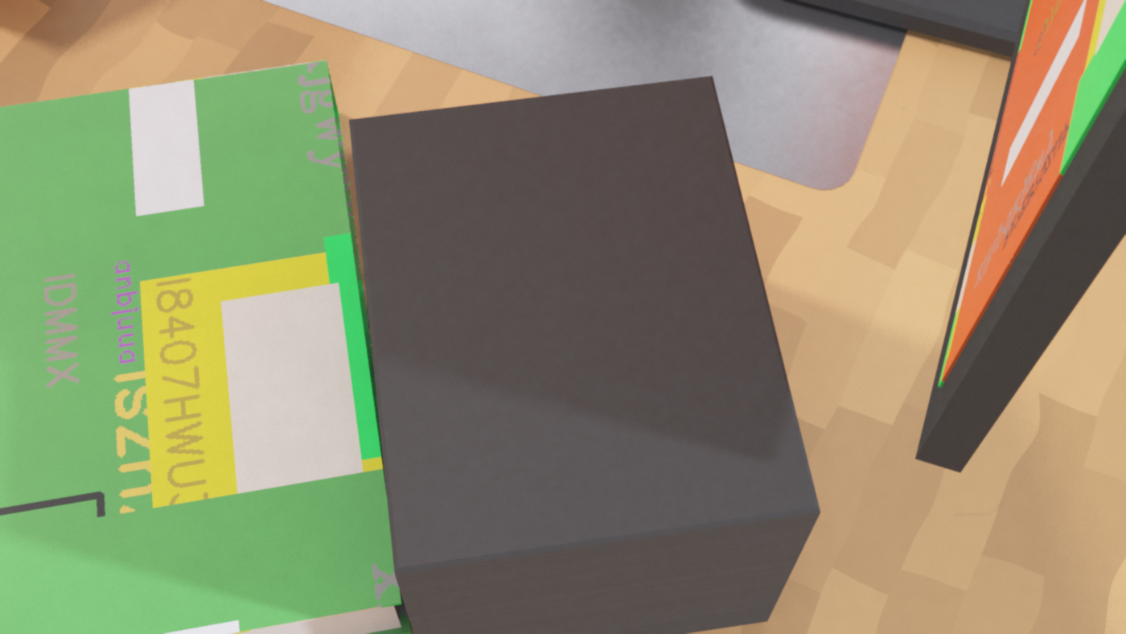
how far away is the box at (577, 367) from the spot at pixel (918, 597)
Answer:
0.112 meters
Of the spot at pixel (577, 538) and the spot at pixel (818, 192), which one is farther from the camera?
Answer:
The spot at pixel (818, 192)
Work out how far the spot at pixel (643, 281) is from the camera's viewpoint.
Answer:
0.283 meters
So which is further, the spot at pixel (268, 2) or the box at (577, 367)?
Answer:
The spot at pixel (268, 2)
